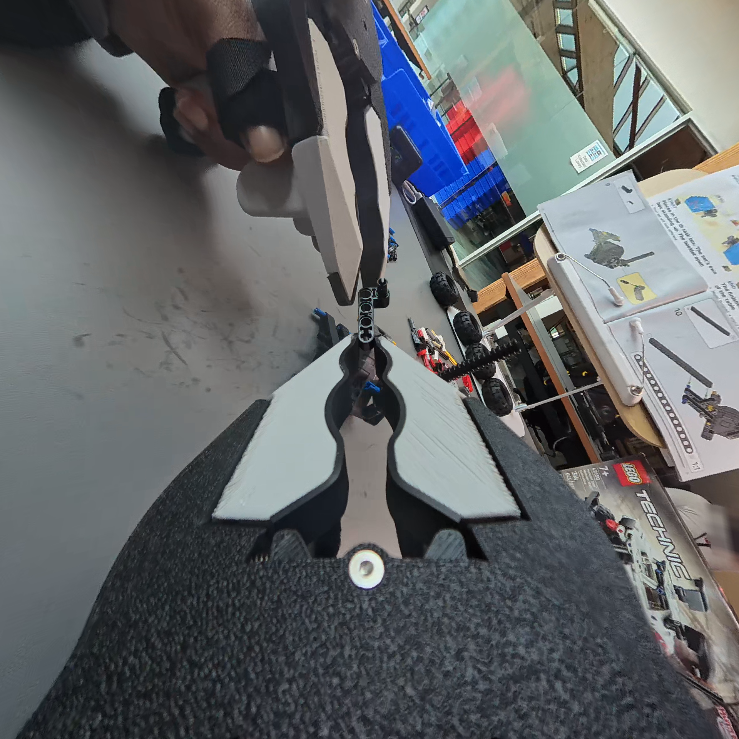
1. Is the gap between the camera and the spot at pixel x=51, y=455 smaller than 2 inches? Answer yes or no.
No.
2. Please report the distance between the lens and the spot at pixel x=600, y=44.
About 136.1 inches.
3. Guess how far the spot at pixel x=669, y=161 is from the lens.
About 125.2 inches.
